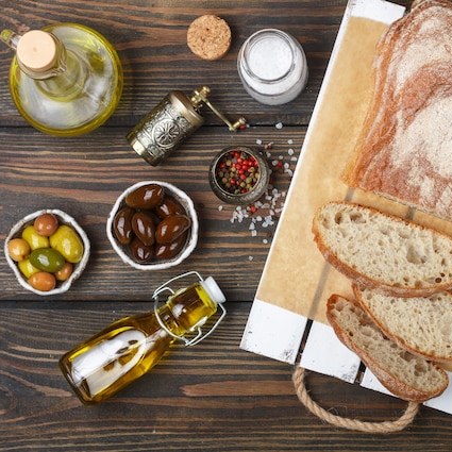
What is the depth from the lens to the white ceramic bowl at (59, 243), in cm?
77.4
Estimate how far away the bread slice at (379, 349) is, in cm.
75.6
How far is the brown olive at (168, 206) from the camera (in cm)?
76.6
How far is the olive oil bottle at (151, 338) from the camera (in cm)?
74.7
